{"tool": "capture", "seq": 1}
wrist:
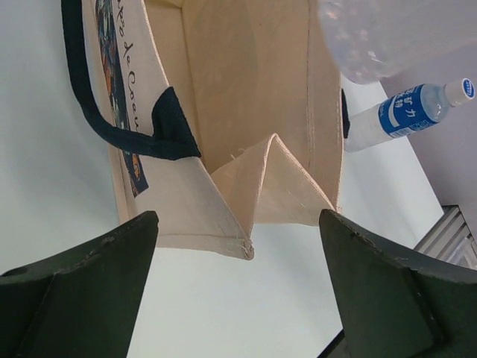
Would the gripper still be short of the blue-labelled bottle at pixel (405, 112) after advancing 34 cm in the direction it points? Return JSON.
{"estimate": false}
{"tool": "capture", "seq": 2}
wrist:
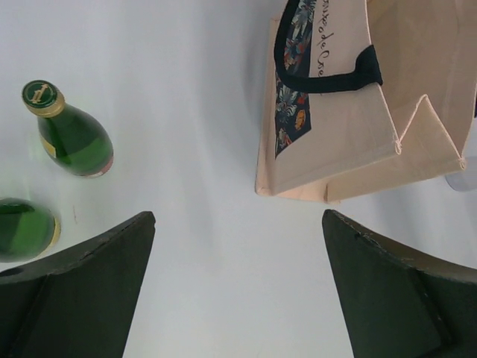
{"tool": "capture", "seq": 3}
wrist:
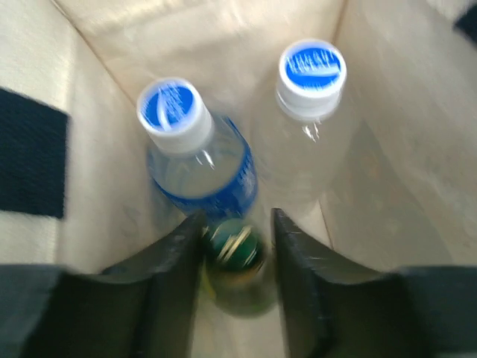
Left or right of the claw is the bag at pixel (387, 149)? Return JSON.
{"estimate": "right"}
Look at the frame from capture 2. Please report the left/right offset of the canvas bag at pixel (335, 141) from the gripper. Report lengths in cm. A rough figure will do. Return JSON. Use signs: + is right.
{"right_cm": 10}
